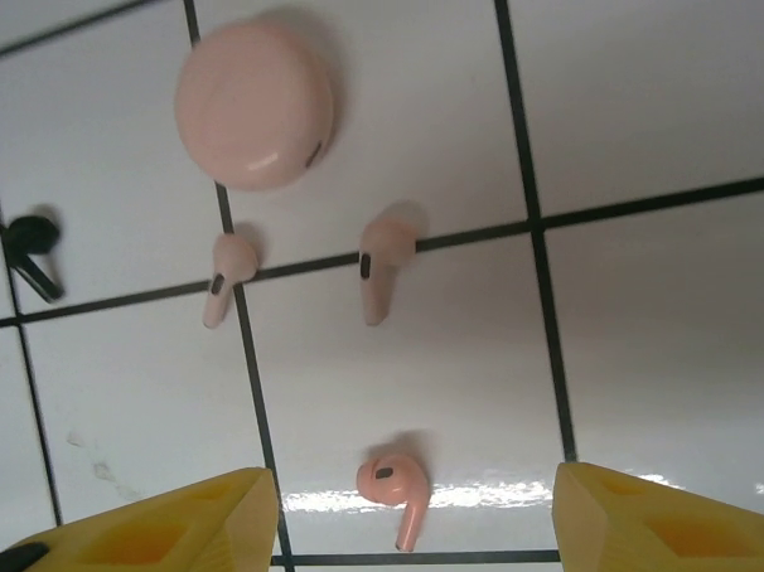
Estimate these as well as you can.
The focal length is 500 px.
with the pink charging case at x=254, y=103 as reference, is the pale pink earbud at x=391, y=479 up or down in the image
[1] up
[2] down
2
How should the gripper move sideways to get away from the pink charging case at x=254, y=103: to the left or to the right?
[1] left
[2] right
2
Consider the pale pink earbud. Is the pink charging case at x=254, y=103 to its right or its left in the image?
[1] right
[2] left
2
